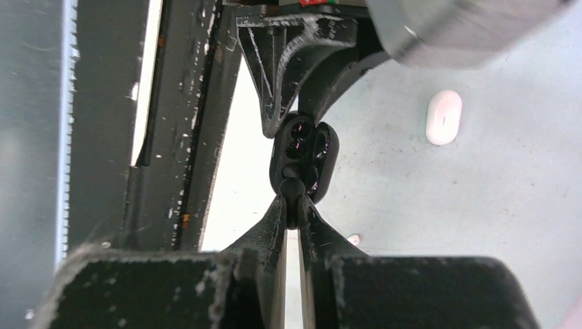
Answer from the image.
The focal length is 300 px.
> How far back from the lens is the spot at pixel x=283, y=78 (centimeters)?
about 15.9 cm
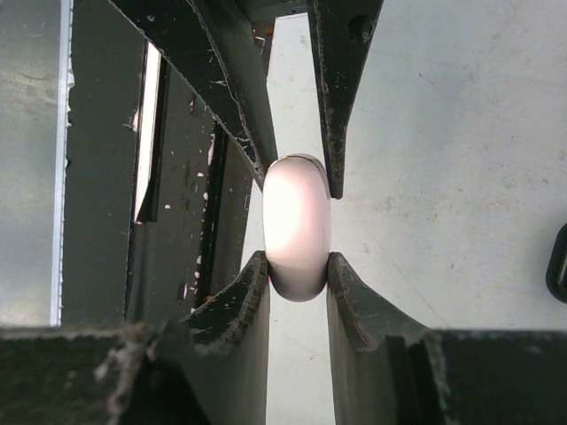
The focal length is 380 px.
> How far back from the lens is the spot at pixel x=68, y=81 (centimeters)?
about 30.3 cm
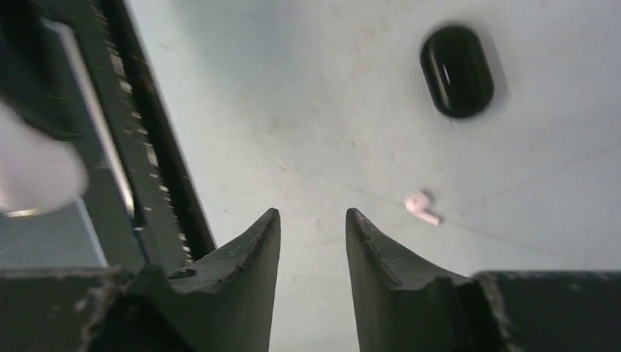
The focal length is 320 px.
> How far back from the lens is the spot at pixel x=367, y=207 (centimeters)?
about 26.6 cm
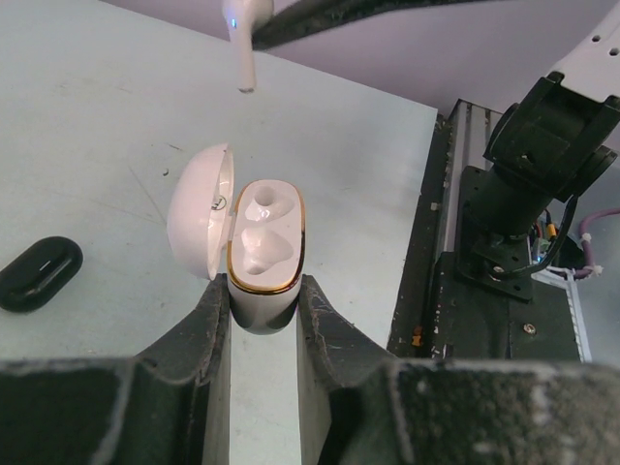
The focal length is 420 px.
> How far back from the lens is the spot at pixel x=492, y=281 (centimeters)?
about 38.6 cm
